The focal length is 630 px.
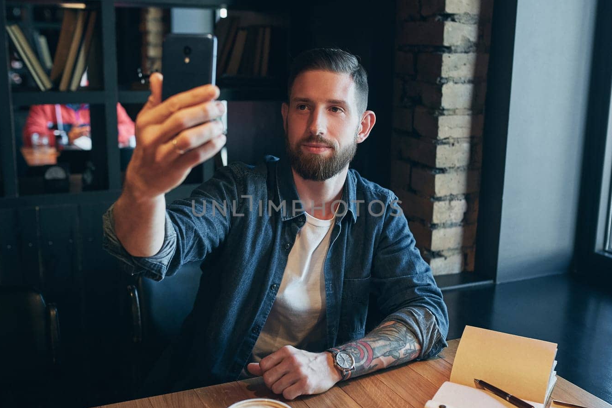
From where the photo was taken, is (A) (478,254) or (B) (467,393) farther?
(A) (478,254)

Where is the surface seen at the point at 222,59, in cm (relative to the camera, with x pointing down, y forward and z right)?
(-63, 276, -37)

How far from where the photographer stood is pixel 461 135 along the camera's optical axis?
2.26m

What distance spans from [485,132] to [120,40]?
9.09 feet

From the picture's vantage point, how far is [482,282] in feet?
7.52

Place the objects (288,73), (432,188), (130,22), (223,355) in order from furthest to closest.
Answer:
(130,22) > (288,73) > (432,188) > (223,355)

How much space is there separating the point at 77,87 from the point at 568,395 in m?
2.07

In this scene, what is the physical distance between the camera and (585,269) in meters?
2.41

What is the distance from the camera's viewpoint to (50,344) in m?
1.47

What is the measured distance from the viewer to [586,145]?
2.37 m

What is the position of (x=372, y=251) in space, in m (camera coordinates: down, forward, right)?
(0.12, 1.65, 0.17)

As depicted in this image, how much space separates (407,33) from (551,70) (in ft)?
1.71

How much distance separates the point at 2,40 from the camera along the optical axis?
226 cm

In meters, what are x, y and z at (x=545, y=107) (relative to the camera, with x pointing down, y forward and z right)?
(-0.34, 2.25, 0.85)

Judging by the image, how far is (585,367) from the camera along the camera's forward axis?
1689mm

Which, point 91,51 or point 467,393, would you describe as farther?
point 91,51

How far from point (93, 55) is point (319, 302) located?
1508mm

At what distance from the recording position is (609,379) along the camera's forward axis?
1.62 meters

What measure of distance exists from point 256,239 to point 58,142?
291cm

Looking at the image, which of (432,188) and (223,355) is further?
(432,188)

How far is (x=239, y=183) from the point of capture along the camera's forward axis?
1.64 m

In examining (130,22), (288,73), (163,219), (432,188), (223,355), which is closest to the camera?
(163,219)

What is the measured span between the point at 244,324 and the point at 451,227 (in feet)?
3.44
